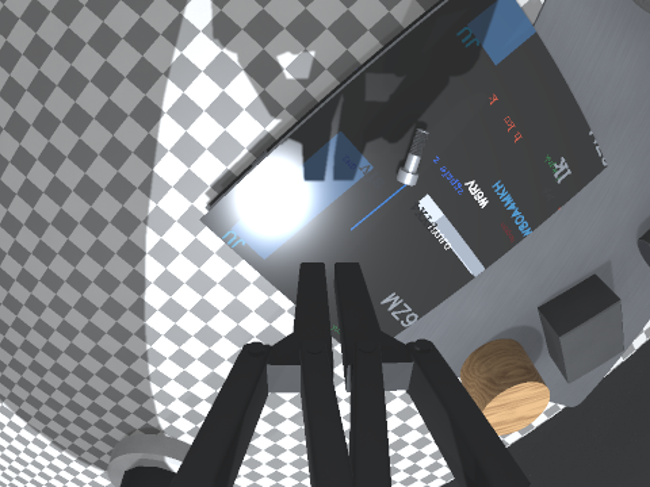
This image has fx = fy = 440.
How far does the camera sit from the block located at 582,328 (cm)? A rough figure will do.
Depth: 24cm.
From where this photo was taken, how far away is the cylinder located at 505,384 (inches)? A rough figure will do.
10in from the camera.
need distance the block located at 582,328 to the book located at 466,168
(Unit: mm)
I get 130mm.
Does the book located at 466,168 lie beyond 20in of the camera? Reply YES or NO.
NO
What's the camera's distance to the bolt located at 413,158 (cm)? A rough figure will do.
Looks like 19cm.
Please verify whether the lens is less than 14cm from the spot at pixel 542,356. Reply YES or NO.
NO
